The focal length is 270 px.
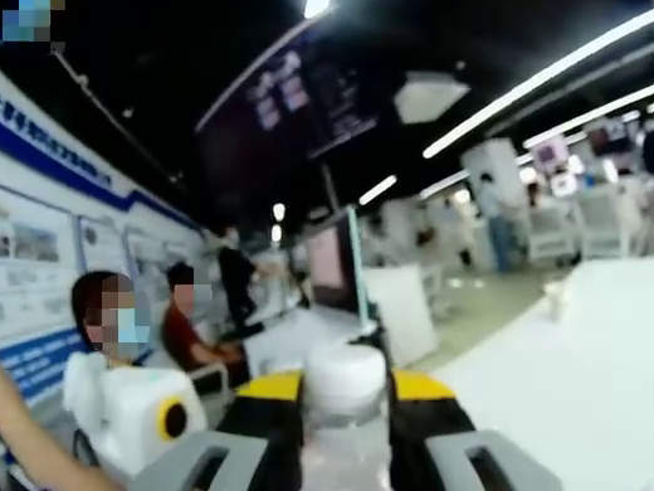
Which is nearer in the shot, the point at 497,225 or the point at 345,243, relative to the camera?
the point at 345,243

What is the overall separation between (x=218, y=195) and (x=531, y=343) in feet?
3.060

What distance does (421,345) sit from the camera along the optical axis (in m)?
1.933

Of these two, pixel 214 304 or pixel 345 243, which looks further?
pixel 214 304

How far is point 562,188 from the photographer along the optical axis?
218.0cm

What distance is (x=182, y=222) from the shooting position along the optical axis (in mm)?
4101

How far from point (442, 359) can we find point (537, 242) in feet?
5.110

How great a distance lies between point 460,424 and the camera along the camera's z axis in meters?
0.063

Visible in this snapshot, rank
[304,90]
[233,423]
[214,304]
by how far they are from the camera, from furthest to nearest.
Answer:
1. [214,304]
2. [304,90]
3. [233,423]

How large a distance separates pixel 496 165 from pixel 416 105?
91.76 inches

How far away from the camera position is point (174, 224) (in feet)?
11.871

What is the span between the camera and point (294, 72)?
524mm

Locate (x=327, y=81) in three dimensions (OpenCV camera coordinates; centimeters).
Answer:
(-0.4, -34.8, 49.1)

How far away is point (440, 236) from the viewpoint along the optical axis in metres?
4.613

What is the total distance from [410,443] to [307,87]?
62.0 cm

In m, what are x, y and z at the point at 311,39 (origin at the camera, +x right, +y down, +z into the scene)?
(-0.044, -0.469, 0.477)

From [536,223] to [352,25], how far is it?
8.212 feet

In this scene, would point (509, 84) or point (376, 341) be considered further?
point (509, 84)

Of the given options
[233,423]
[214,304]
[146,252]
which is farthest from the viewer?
[214,304]

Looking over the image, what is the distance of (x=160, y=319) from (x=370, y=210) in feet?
13.030

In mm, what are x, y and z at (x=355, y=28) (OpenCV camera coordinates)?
(202, -1839, 1703)

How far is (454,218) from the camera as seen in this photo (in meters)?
4.397

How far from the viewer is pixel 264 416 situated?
7.2cm
